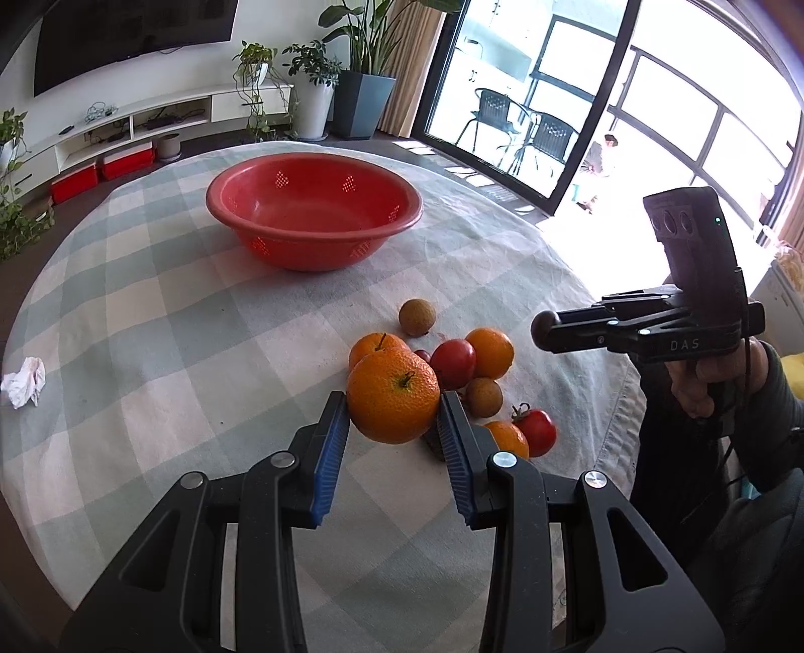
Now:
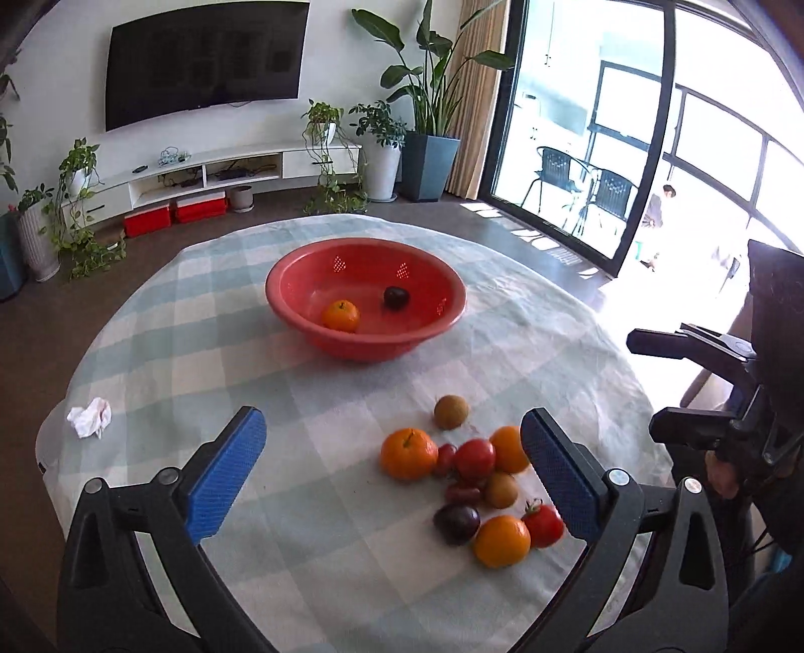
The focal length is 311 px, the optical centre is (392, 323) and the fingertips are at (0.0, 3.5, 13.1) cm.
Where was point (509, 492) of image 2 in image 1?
[495, 397]
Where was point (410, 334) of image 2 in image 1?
[368, 231]
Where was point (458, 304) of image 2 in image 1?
[413, 209]
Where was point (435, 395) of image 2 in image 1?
[396, 302]
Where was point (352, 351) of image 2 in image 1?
[306, 254]
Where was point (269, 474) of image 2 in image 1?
[225, 406]
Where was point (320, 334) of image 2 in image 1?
[271, 234]
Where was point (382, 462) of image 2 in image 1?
[351, 374]
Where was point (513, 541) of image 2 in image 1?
[513, 449]
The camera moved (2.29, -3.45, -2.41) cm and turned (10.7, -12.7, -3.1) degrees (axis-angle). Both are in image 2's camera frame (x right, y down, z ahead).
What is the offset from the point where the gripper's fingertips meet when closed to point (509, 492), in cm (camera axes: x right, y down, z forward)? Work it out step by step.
Same point in image 1: (495, 397)
Lens distortion: too large to triangulate
Depth ≈ 19.9 cm
Right of the camera ≈ 8.9 cm
Down from the camera ≈ 12.9 cm
Offset = (right, down, depth) - fingertips = (8.9, 12.9, 19.9) - (0.0, 3.5, 13.1) = (8.9, 9.4, 6.8) cm
Between the fingers? no
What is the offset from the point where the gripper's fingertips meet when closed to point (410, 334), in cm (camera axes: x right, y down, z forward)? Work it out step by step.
Same point in image 1: (368, 231)
Lens distortion: small
Corrected for the turn = (368, 231) rotated by (-10.7, 12.7, 3.1) degrees = (440, 292)
Parallax in y = 292 - 334 = -42 px
Pixels from centre = 292 - 323 = -31 px
Depth = (focal length × move down - pixels from centre × move ahead) / parallax = (311 × (-3.45) - (-31) × (-2.41)) / (-42) = (-1072.95 - 74.71) / (-42) = -1147.66 / (-42) = 27.3 cm
Right of the camera = (x - centre x) × depth / focal length = (410 - 392) × 27.3 / 311 = 1.6 cm
Down from the camera = (y - centre y) × depth / focal length = (334 - 323) × 27.3 / 311 = 1.0 cm
Offset = (right, down, depth) - fingertips = (1.6, 1.0, 27.3) - (0.0, 3.5, 13.1) = (1.6, -2.5, 14.2) cm
Between the fingers? no
